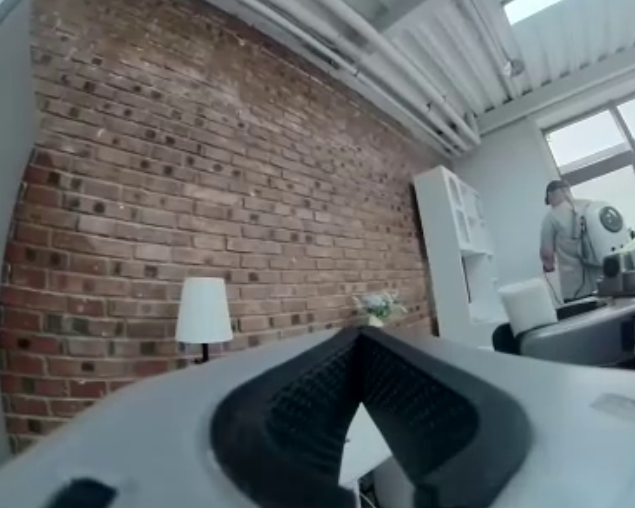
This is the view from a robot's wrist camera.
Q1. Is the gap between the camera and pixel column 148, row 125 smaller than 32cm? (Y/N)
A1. N

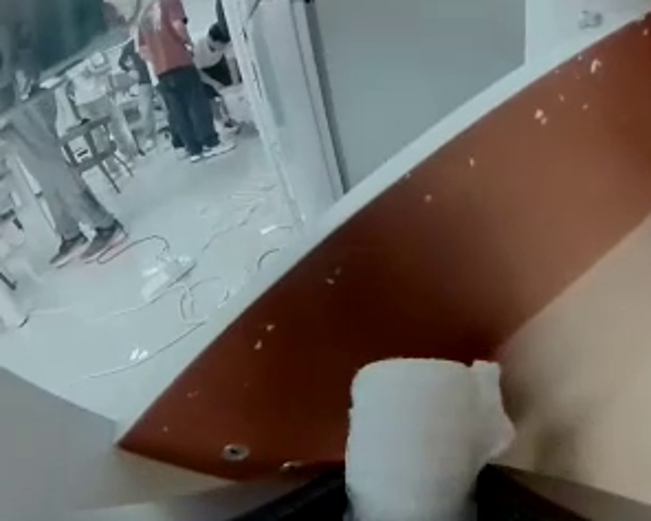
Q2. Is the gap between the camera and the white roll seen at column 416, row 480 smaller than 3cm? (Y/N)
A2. N

